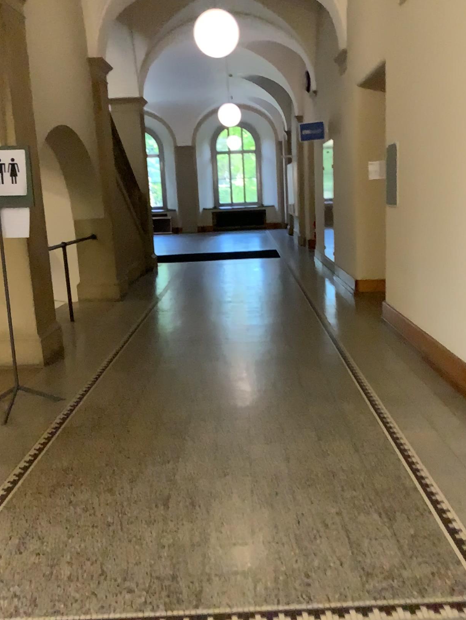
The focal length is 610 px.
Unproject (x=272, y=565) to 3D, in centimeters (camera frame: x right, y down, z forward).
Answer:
(16, 100, 240)

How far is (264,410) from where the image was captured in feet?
13.4

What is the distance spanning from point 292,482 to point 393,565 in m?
0.80

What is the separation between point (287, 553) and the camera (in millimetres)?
2473

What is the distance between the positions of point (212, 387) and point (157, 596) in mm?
2369

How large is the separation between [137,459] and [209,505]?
2.25 feet

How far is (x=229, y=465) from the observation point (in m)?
3.31

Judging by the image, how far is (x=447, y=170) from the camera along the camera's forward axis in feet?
14.1

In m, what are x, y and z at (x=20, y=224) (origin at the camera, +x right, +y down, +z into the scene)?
(-1.48, -0.60, 4.29)

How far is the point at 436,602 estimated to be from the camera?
7.02 feet

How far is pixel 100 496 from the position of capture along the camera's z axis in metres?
3.03

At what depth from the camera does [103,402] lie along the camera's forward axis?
4.36 m

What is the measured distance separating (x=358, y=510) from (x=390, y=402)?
144cm

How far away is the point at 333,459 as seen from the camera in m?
3.31

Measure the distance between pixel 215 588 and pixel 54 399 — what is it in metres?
2.52

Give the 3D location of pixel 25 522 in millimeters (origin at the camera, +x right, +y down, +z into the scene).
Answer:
(-943, 969, 2828)

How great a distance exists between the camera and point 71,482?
126 inches

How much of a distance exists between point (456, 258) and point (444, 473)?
170cm
